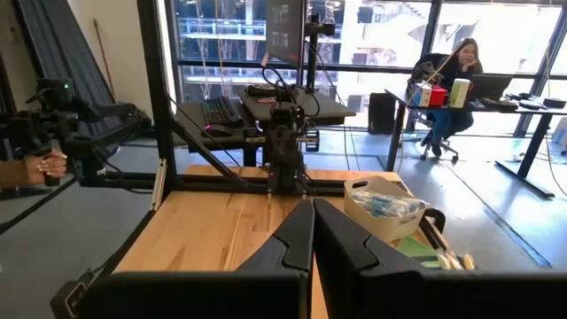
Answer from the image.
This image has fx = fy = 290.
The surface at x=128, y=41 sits 3.3 m from the camera.
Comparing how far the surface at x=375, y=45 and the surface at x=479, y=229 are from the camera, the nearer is the surface at x=479, y=229.
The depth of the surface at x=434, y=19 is 3.6 m.
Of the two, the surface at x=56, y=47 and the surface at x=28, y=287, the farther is the surface at x=56, y=47.
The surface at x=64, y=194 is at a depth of 2.3 m.
